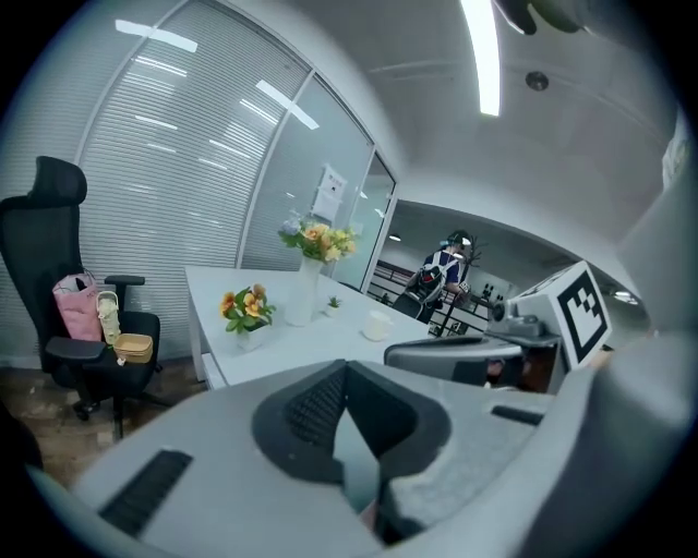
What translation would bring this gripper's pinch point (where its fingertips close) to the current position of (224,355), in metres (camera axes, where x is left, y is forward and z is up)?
(0.284, 0.187, -0.119)

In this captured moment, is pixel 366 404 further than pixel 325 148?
No

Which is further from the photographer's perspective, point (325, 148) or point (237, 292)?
point (325, 148)

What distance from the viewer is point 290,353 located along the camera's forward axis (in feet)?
1.291

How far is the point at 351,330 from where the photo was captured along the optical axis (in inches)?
24.50

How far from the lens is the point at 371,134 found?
4.885 feet

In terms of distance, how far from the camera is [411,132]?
84.22 inches

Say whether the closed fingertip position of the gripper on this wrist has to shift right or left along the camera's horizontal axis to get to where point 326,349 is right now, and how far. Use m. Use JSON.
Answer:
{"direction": "left", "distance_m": 0.071}

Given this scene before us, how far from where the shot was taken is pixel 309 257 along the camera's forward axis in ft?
1.616

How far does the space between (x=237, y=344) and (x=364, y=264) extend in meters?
2.326

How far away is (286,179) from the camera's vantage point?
1.067 m

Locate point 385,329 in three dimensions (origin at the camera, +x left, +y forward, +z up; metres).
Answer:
(-0.141, 0.593, -0.191)

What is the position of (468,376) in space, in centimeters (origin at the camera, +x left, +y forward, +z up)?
(-8.3, 8.8, -6.7)

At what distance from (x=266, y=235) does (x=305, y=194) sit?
47.6 cm

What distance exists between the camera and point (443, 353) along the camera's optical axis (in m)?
0.102

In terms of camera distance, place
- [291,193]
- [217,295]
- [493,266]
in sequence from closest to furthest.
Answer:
[217,295] → [291,193] → [493,266]

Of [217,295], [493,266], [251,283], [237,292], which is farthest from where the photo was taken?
[493,266]

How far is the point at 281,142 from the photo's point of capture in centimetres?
91.1

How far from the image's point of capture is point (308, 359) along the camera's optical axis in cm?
39.7

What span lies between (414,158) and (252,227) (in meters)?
2.890

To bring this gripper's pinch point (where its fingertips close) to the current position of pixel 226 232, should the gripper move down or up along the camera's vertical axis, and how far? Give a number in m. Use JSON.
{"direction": "up", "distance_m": 0.349}

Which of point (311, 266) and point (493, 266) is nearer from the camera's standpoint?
point (311, 266)

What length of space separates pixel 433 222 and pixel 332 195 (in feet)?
10.859

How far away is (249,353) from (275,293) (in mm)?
415

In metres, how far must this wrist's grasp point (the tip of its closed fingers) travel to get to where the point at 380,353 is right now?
0.469

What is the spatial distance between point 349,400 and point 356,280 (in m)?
2.442

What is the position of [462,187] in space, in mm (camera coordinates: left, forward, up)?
(-1747, 2014, 1384)
